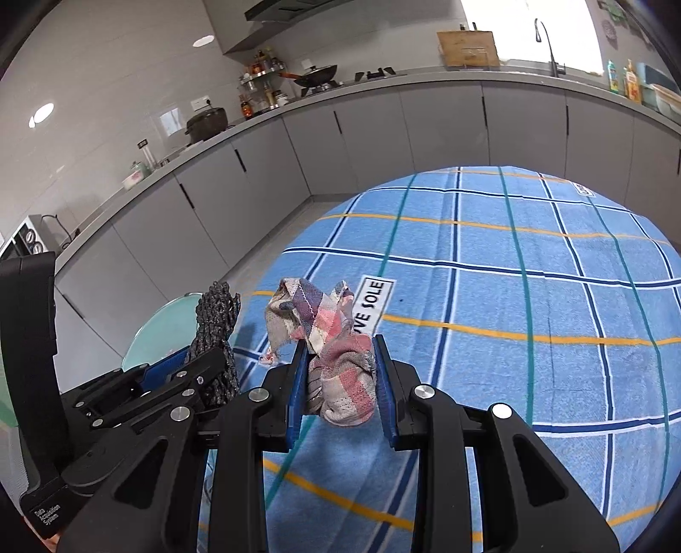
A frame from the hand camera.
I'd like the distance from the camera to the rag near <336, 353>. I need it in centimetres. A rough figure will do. 10
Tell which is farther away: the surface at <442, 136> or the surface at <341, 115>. surface at <341, 115>
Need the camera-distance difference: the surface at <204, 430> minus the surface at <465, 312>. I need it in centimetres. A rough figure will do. -15
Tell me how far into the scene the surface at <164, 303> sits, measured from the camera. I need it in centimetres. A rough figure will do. 111
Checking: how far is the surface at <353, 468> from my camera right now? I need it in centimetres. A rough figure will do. 14
